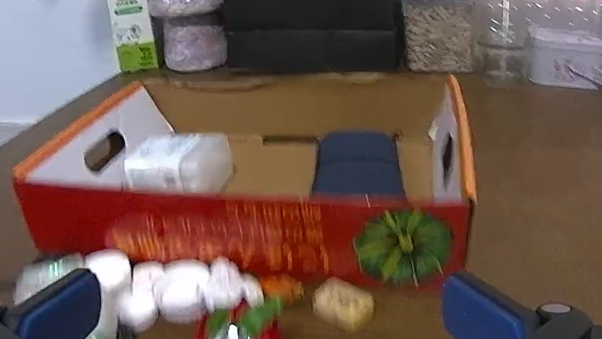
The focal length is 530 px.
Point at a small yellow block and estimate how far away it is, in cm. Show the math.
Location: (341, 304)
Endpoints: (334, 324), (352, 284)
Size in the image = √((352 - 334)² + (324 - 284)²) = 44 px
Physical size ≈ 2.7 cm
Distance = focal length · physical size / size in the image = 530 · 2.7 / 44 = 32.5 cm
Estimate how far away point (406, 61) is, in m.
0.734
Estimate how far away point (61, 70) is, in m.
1.065
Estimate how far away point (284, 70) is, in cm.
76.8
